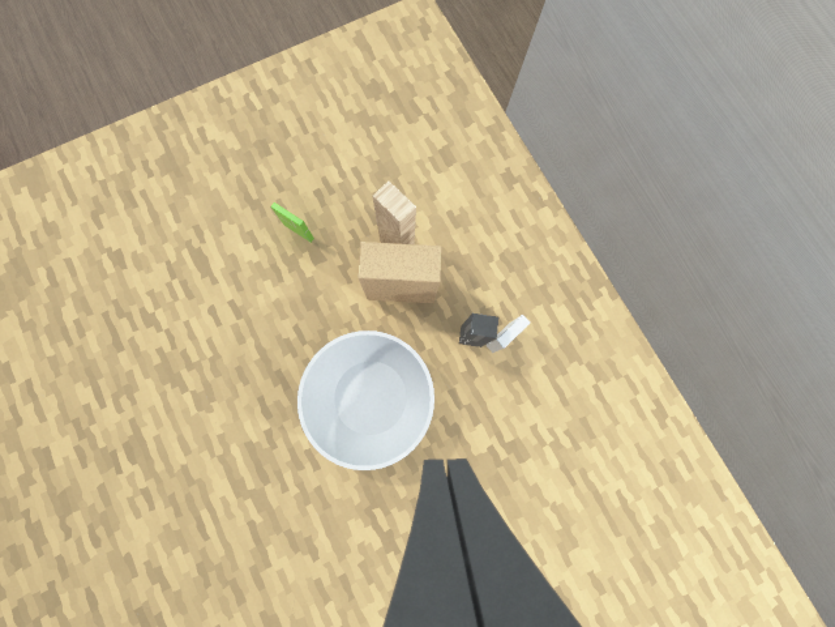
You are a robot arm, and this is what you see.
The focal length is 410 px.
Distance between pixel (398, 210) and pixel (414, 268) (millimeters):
62
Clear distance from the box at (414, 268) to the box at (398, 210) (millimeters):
14
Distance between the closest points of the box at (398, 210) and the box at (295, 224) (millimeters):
89
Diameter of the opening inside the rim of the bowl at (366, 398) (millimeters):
144
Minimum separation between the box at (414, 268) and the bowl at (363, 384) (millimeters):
49
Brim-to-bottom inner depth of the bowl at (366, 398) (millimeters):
58
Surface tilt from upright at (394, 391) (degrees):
90
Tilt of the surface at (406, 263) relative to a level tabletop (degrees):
0
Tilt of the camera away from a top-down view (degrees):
11
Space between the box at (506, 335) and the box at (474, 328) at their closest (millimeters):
6
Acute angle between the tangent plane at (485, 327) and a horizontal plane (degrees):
0
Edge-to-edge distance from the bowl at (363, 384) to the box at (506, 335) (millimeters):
86
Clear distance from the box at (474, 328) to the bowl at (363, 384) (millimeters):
56
